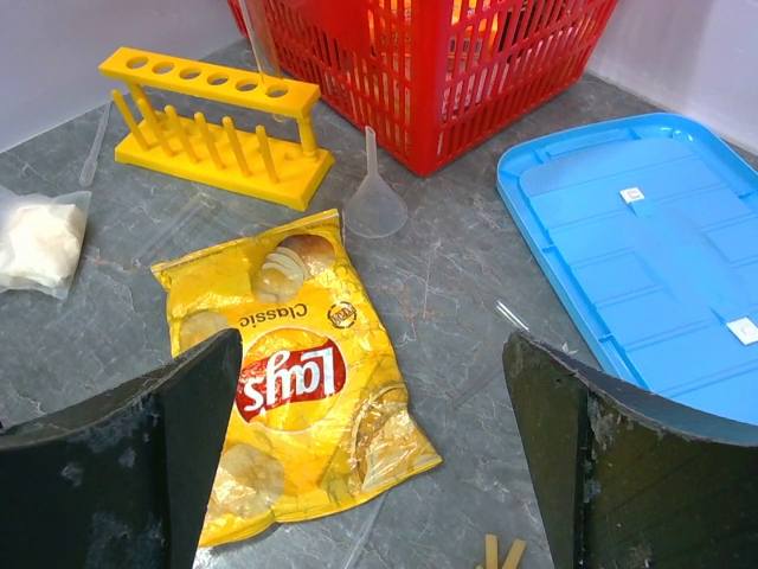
[request] Distance check: which is closer to the gripper's fingertips, the red plastic basket at 396,64 or the yellow chips bag at 322,435?
[reply] the yellow chips bag
[request] Tell me if the gripper is on the right or left side of the blue lid as shown in the photo.
[reply] left
[request] When the blue lid is moved to the yellow chips bag at 322,435, is the motion up or down in the image?
[reply] down
[request] gripper goes 58 centimeters forward, fingertips past the blue lid?
[reply] yes
